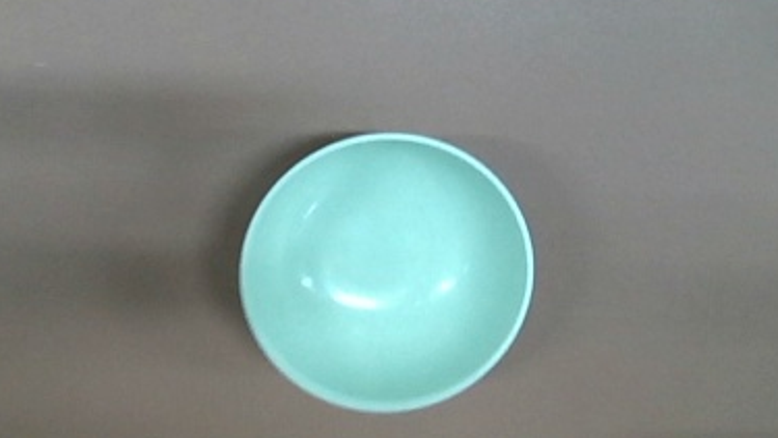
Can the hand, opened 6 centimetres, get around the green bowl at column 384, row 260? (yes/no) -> no
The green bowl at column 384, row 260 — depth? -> About 411 millimetres.
